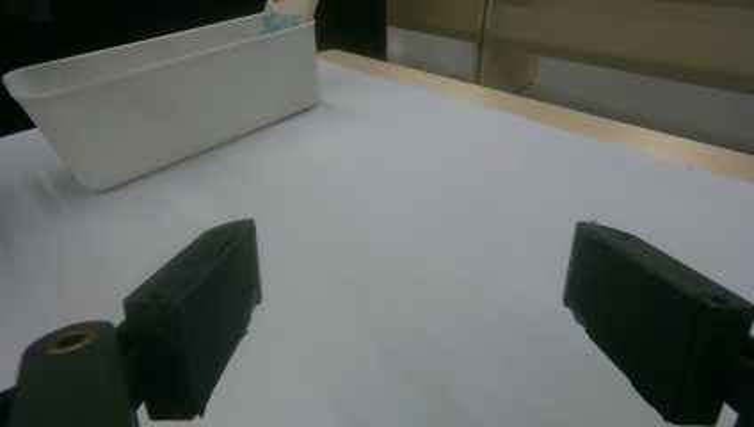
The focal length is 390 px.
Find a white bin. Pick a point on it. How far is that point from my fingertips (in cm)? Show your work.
Where the fingertips would meet: pixel (406, 236), depth ≈ 11.2 cm
White bin: pixel (132, 105), depth ≈ 32.9 cm
Ahead = object depth - fingertip depth = 32.9 - 11.2 = 21.7 cm
Right of the fingertips ≈ -21.8 cm
Down from the fingertips ≈ -9.9 cm
Straight-line distance = √(ahead² + right² + down²) = √(21.7² + (-21.8)² + (-9.9)²) = 32.3 cm
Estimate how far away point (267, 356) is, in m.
0.213
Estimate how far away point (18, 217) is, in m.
0.326
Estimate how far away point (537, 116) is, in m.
0.457
